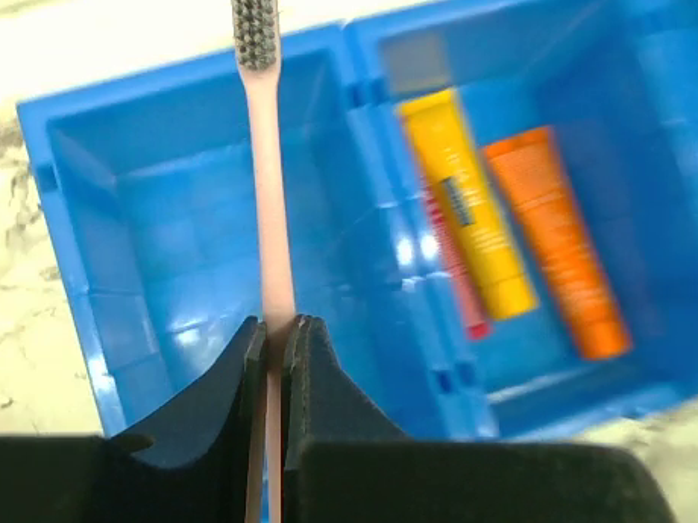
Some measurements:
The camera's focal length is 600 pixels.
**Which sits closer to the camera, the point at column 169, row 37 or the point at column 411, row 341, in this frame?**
the point at column 411, row 341

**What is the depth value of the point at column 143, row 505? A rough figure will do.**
~0.04m

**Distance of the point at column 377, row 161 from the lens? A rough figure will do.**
~0.27m

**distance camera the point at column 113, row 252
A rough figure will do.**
~0.31m

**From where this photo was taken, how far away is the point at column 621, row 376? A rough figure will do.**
~0.37m

